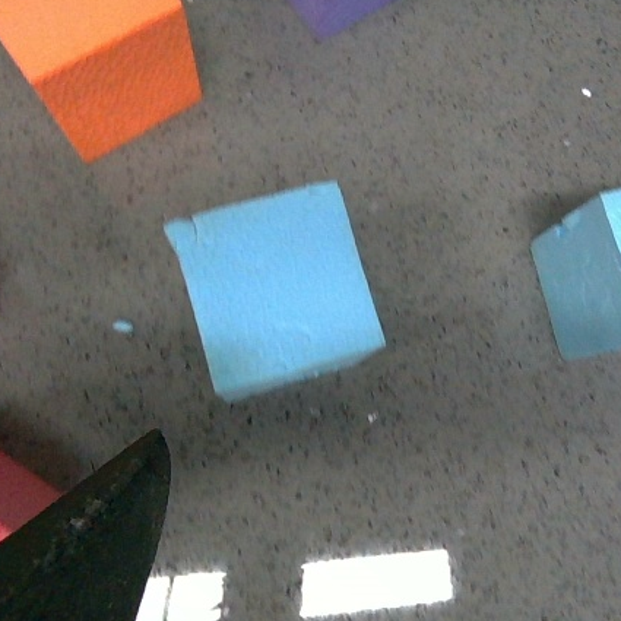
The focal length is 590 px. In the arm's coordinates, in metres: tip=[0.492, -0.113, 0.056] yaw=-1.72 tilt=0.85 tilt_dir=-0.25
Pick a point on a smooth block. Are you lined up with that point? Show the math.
Smooth block: at (278, 290)
Going straight down, the gripper lands at: (330, 505)
Gap right in the image ≈ -0.025 m
Gap up in the image ≈ 0.062 m
Image right, in the arm's axes = (cos(yaw), sin(yaw)) = (cos(-1.72), sin(-1.72)) = (-0.149, -0.989)
Image up, in the arm's axes = (-sin(yaw), cos(yaw)) = (0.989, -0.149)
Move = gap right × image right + gap up × image up = -0.025 × (-0.149, -0.989) + 0.062 × (0.989, -0.149) = (0.065, 0.015) m
Goal = tip + move = (0.492, -0.113) + (0.065, 0.015) = (0.557, -0.098) m
Length of the move = √(0.065² + 0.015²) = 0.067 m
Lined up (within 0.02 m)? 0.067 ≥ 0.02, so no
